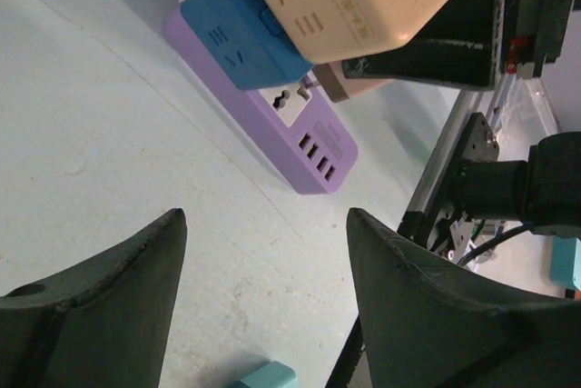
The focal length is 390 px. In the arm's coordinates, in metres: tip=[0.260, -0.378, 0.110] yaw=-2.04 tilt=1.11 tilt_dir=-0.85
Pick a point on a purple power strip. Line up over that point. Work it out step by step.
Purple power strip: pixel (343, 143)
Spot straight below the gripper: (162, 214)
Gap right in the picture ≈ 0.123 m
Gap up in the picture ≈ 0.050 m
Picture right, in the arm's axes = (cos(yaw), sin(yaw)) = (cos(-2.04), sin(-2.04)) = (-0.452, -0.892)
Picture up, in the arm's axes = (-sin(yaw), cos(yaw)) = (0.892, -0.452)
Move = gap right * picture right + gap up * picture up = 0.123 * (-0.452, -0.892) + 0.050 * (0.892, -0.452) = (-0.011, -0.132) m
Goal = tip + move = (0.260, -0.378) + (-0.011, -0.132) = (0.249, -0.510) m
Distance to move = sqrt((-0.011)^2 + (-0.132)^2) = 0.132 m
Lined up to begin with (within 0.02 m)? 0.132 >= 0.02, so no
